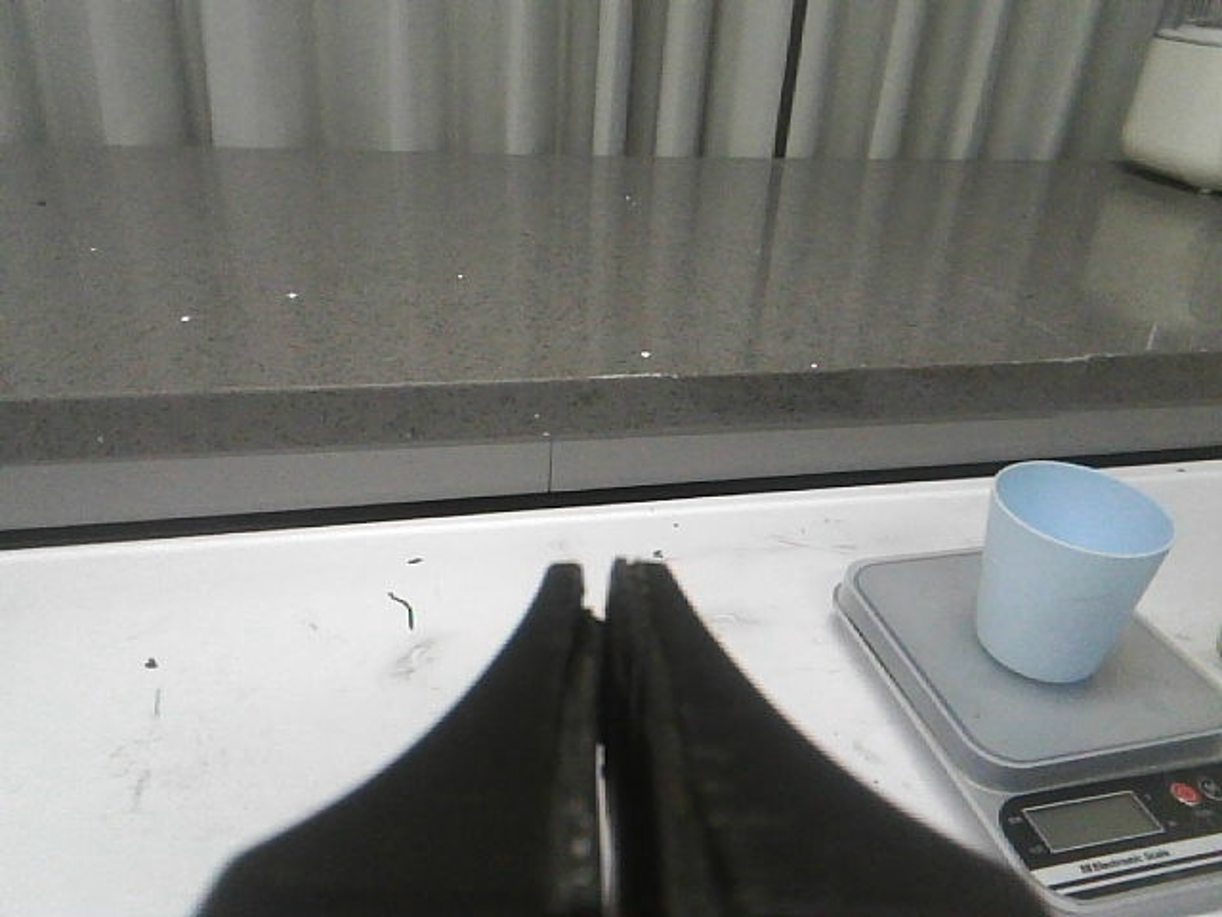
After a quarter turn to the right, which edge would the scale at (1093, 778) be closer to, the top or bottom?
a) bottom
b) top
Answer: a) bottom
Assuming x increases rightward, does the cup have a smaller x-coordinate than the image's centre pixel?
a) yes
b) no
Answer: b) no
If the image were mistakenly rotated a full 360 degrees, which side of centre would the cup land on, right or left?
a) right
b) left
Answer: a) right
